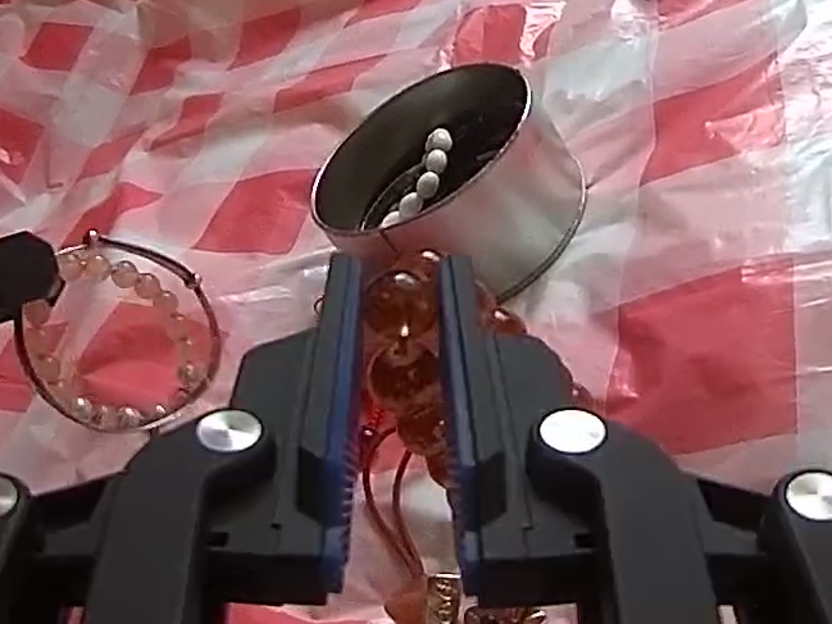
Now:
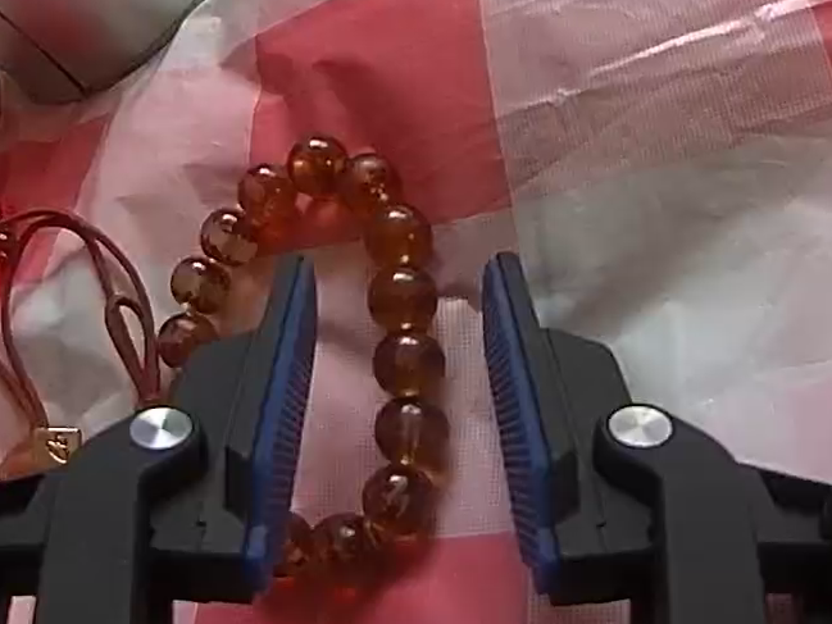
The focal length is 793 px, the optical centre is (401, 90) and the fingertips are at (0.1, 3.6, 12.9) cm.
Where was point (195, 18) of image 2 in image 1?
[559, 279]
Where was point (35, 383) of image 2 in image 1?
[415, 543]
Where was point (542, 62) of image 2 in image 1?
out of view
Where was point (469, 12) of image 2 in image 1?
[785, 305]
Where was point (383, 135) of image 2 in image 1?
[718, 387]
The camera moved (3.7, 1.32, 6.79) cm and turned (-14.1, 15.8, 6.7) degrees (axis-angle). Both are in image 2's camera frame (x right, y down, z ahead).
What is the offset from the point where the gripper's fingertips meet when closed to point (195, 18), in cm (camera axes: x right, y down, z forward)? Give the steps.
Same point in image 1: (559, 279)
Lens distortion: too large to triangulate
Depth ≈ 20.6 cm
Right of the camera ≈ -5.5 cm
Down from the camera ≈ -1.9 cm
Offset = (right, down, depth) − fingertips = (-5.5, -1.9, 20.6) − (0.1, 3.6, 12.9) = (-5.6, -5.5, 7.7) cm
If I closed now, would that point be between the fingertips? no
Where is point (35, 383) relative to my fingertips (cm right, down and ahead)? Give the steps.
Same point in image 1: (415, 543)
Lens distortion: too large to triangulate
Depth ≈ 15.0 cm
Right of the camera ≈ -7.9 cm
Down from the camera ≈ 6.4 cm
Offset = (right, down, depth) − fingertips = (-7.9, 6.4, 15.0) − (0.1, 3.6, 12.9) = (-8.0, 2.8, 2.1) cm
If I closed now, would that point be between the fingertips? no
